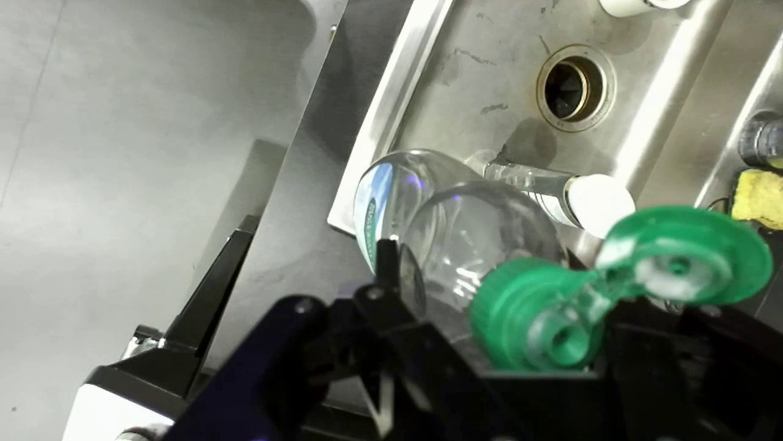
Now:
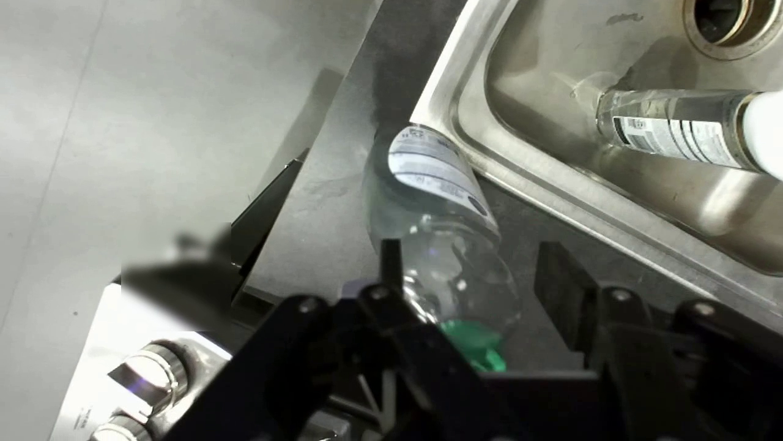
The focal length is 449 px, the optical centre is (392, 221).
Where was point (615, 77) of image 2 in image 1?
[493, 153]
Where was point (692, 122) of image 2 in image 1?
[542, 196]
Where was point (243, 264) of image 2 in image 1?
[198, 345]
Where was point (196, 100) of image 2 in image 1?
[132, 180]
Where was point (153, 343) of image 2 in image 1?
[126, 431]
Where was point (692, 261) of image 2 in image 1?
hidden
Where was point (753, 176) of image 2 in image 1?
hidden
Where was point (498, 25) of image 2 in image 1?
[389, 138]
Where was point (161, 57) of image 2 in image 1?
[94, 143]
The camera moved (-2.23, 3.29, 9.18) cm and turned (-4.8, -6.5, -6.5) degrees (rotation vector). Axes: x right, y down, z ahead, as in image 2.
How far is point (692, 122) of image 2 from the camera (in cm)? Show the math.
In image 1: (542, 196)
Lens distortion: small
Corrected for the turn = (542, 196) rotated by (4.8, 6.5, 6.5) degrees = (607, 177)
Parallax in x = 607 - 692 = -85 px
Pixels from centre = 607 - 392 = 215 px
Depth = (focal length * move right - pixels from centre * move ahead) / parallax = (449 * (-2.23) - 215 * 9.18) / (-85) = (-1001.27 - 1973.7) / (-85) = -2974.97 / (-85) = 35.0 cm
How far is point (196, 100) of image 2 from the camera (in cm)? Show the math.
In image 1: (132, 180)
Lens distortion: small
Corrected for the turn = (132, 180) rotated by (4.8, 6.5, 6.5) degrees = (201, 120)
Parallax in y = 120 - 100 = 20 px
Pixels from centre = 120 - 221 = -101 px
Depth = (focal length * move down - pixels from centre * move ahead) / parallax = (449 * 3.29 - (-101) * 9.18) / 20 = (1477.21 - (-927.18)) / 20 = 2404.39 / 20 = 120.2 cm
